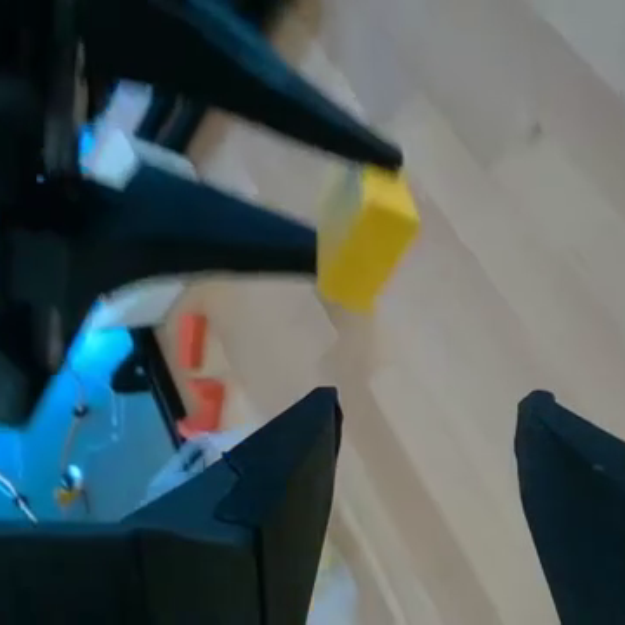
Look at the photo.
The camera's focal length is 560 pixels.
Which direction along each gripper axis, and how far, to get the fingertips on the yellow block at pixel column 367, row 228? 12 mm left, then 29 mm up, then 38 mm forward.
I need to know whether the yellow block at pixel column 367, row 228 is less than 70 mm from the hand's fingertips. Yes.
